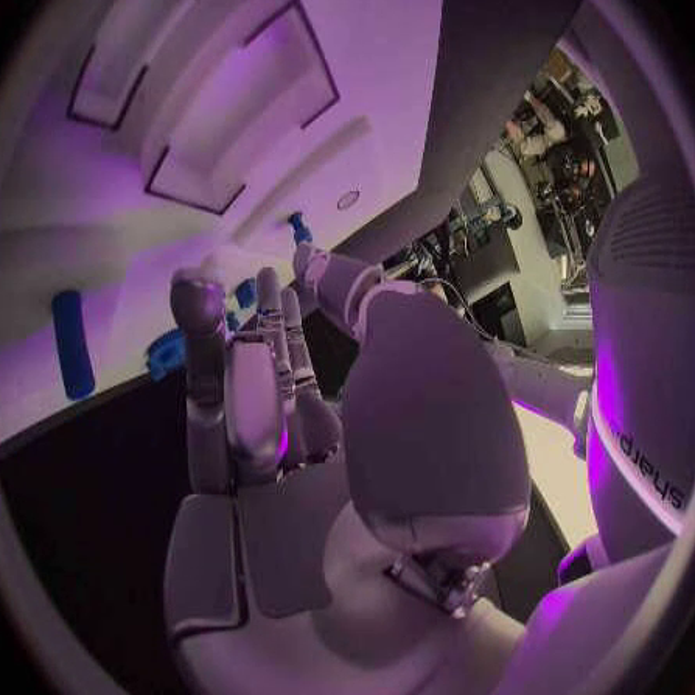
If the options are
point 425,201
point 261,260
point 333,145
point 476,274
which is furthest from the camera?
point 476,274

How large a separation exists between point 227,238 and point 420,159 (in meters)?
0.173

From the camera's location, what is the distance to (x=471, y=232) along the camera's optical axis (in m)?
1.303

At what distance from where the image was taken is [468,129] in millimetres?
140

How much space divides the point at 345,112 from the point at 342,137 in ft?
0.051

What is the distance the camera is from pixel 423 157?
0.160 m

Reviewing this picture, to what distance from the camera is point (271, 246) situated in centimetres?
16.2

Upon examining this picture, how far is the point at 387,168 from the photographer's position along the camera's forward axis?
14.6cm

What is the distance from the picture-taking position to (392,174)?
160mm

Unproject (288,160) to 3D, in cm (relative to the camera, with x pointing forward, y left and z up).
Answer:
(8.8, 3.0, 7.7)

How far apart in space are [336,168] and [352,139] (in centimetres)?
2.1

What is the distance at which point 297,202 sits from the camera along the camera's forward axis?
12.8 centimetres

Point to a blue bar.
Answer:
(75, 344)

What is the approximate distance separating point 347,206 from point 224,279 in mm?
120

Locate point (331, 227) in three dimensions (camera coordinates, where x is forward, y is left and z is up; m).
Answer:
(0.200, 0.016, 0.098)

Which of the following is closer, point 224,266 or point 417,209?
point 224,266

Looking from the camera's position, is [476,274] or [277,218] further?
[476,274]

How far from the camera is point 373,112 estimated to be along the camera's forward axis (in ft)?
0.275
